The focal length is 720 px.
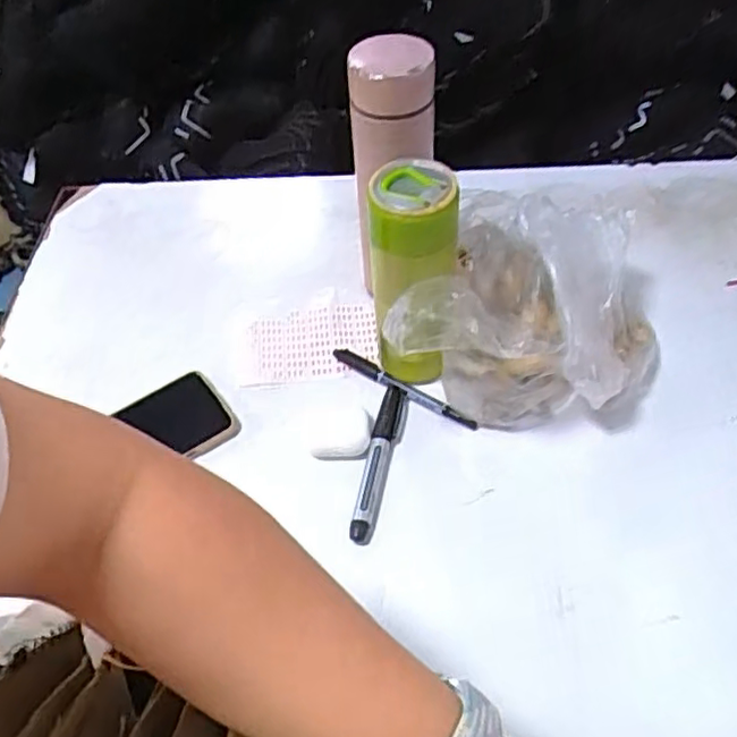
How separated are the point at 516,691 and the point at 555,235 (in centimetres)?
33.9

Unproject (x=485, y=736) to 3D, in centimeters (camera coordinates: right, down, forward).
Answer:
(5.1, 15.9, 31.0)

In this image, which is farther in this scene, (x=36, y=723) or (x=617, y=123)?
(x=617, y=123)

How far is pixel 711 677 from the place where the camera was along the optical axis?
464 millimetres

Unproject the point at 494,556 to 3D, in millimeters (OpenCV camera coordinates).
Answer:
(93, 139, 528)

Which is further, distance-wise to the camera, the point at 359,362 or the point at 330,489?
the point at 359,362

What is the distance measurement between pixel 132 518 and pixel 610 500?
0.390 m

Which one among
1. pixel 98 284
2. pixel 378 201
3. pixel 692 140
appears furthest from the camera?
pixel 692 140

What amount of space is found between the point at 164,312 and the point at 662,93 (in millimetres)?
1196

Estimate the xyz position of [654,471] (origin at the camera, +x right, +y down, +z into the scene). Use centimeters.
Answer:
(22.3, 8.0, 55.7)

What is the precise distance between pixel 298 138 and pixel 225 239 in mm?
687

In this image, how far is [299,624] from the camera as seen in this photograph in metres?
0.286

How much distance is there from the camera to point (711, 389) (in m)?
0.601

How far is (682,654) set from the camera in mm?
474

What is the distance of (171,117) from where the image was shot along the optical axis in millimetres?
1526

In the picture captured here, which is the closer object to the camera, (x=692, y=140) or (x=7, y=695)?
(x=7, y=695)

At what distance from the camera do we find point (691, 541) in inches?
20.39

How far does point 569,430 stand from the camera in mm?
586

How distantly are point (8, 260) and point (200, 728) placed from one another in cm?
200.6

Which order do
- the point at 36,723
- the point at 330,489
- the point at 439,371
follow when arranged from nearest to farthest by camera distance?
the point at 36,723 → the point at 330,489 → the point at 439,371

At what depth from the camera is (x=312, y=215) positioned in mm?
795

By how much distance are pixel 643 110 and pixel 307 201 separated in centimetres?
103.3

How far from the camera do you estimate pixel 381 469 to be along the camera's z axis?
561mm
